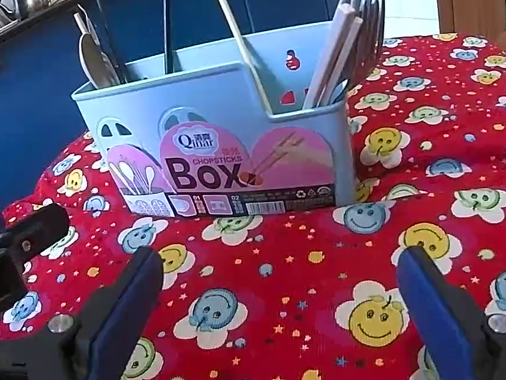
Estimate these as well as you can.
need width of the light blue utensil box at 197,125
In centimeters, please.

Probably around 12.6 cm.

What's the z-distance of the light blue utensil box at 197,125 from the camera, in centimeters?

I'd estimate 21.4 cm.

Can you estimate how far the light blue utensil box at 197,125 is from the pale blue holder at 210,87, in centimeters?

Roughly 2.7 cm.

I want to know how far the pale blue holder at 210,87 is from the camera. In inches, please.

Looks like 7.9 in.

